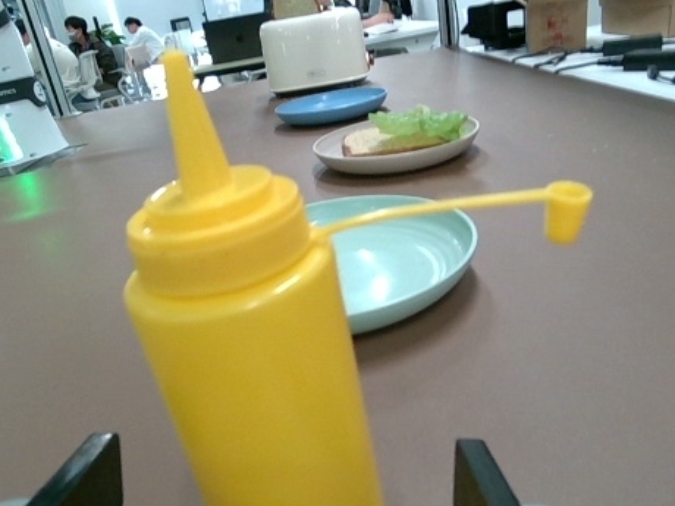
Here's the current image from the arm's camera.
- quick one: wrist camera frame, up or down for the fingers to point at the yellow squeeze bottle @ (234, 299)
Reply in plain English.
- Up from the camera's view.
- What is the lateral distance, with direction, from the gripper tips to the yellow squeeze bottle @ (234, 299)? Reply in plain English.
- 0.008 meters to the left, roughly.
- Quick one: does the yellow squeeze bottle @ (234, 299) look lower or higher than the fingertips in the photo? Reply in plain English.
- The yellow squeeze bottle @ (234, 299) is higher in the photo.
